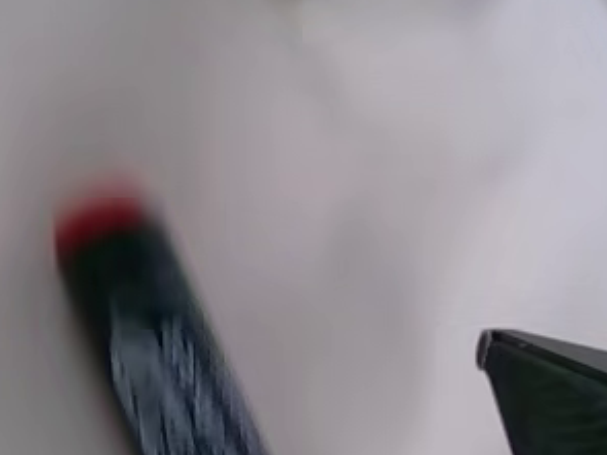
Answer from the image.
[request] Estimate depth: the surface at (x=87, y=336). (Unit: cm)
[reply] Approximately 14.2 centimeters
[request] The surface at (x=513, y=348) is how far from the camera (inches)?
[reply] Approximately 4.0 inches
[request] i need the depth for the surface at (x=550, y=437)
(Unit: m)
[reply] Approximately 0.092 meters
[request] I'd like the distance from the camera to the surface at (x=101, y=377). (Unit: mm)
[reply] Approximately 142 millimeters
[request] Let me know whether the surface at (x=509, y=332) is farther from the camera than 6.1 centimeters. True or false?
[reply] True
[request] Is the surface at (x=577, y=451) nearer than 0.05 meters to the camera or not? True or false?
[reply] False
